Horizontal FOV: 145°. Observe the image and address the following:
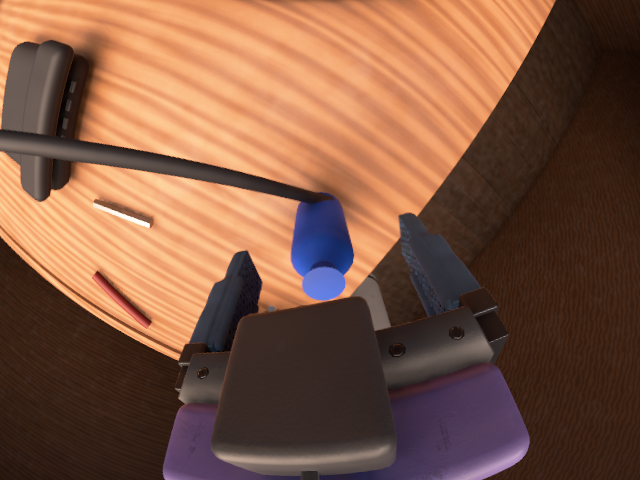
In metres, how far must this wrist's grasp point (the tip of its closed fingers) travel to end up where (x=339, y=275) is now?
0.021

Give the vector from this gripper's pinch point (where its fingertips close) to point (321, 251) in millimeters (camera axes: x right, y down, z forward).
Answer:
(-3, 1, 21)

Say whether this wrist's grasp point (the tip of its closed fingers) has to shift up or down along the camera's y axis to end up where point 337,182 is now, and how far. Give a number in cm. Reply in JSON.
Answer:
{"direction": "up", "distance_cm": 6.5}

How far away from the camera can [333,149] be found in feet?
0.769

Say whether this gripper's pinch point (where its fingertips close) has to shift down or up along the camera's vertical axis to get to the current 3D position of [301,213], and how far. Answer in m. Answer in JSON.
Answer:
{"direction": "up", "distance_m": 0.031}

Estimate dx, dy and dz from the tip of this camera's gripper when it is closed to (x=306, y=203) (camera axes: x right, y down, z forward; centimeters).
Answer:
(-1.7, -4.2, 8.1)

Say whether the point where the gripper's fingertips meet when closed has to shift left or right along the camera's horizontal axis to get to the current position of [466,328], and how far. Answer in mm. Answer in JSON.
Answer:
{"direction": "right", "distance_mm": 38}

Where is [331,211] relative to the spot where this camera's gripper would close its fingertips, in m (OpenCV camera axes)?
(0.006, -0.031, 0.059)

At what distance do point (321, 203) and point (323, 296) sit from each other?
0.090 metres

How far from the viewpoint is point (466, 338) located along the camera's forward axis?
2.28 inches

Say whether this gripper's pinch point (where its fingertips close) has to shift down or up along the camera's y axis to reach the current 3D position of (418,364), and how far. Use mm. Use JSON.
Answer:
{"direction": "down", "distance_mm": 25}

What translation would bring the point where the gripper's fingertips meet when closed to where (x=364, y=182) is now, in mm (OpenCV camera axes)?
(42, -66, 94)

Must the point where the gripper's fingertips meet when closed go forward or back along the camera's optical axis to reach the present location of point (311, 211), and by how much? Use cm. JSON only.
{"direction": "forward", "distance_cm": 5.9}

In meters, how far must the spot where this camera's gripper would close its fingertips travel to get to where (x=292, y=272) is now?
0.158

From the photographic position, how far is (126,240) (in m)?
0.279

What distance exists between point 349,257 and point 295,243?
0.138 feet

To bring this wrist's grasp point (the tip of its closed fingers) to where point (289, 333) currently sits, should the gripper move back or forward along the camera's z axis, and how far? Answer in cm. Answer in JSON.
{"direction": "back", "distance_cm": 10.8}

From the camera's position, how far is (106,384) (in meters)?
1.140

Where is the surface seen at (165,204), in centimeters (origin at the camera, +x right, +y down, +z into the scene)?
(-18.0, -4.1, 25.6)

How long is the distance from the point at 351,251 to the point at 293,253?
0.145 ft
